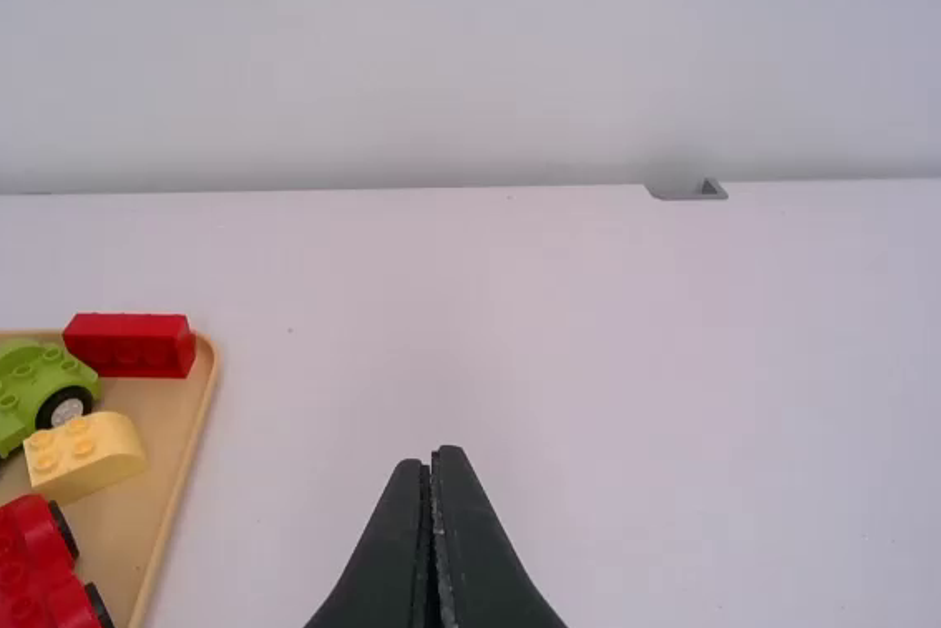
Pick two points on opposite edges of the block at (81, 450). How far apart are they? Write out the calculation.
Physical size ≈ 3.6 cm
Opposite edges: (72, 420), (95, 491)
Size in pixels = sqrt((95 - 72)^2 + (491 - 420)^2) = 75 px
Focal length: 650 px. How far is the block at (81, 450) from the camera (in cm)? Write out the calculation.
Depth = focal length * physical size / size in pixels = 650 * 3.6 / 75 = 31.2 cm
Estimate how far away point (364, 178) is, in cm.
58.9
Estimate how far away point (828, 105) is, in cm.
57.3
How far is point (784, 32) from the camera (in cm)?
53.6
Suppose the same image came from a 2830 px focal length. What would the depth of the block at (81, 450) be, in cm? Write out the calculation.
Depth = focal length * physical size / size in pixels = 2830 * 3.6 / 75 = 135.8 cm
